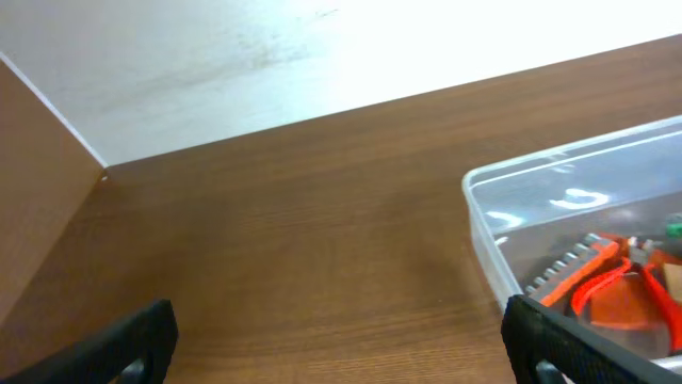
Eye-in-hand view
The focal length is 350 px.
left or right for the handle at (598, 283)
1: right
2: left
1
Moving forward 8 centimetres along where it's aimed, does the hand stay short of the handle at (598, 283)?
1: Yes
2: No
1
If the gripper moves 60 centimetres in the direction it points, is it still short of the container at (598, 185), or not?
1: Yes
2: No
2
How far should the hand move laterally to line up with the container at (598, 185)?
1: right: 26.1 centimetres
2: left: 26.1 centimetres
1
